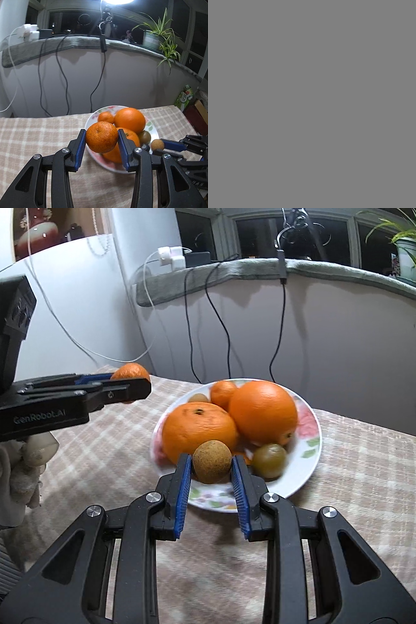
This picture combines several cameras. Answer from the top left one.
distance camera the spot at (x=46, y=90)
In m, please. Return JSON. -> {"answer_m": 0.367}
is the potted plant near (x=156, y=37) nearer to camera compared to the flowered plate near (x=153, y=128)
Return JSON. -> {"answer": false}
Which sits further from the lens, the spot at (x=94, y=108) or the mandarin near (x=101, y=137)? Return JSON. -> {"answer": "spot at (x=94, y=108)"}
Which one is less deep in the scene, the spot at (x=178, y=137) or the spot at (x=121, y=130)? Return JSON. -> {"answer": "spot at (x=121, y=130)"}
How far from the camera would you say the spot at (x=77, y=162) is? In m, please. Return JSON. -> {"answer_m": 0.067}
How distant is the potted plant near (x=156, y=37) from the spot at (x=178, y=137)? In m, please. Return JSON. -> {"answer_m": 0.486}
